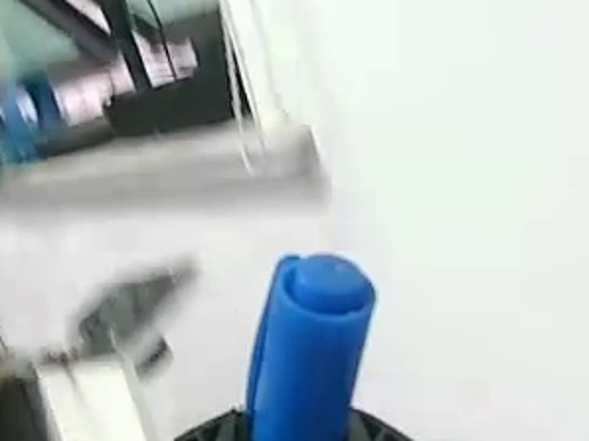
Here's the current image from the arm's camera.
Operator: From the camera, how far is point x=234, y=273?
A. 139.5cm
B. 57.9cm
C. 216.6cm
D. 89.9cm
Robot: D
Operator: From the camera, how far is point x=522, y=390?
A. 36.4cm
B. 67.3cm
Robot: B
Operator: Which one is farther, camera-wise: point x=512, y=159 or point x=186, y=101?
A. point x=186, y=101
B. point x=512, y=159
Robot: A
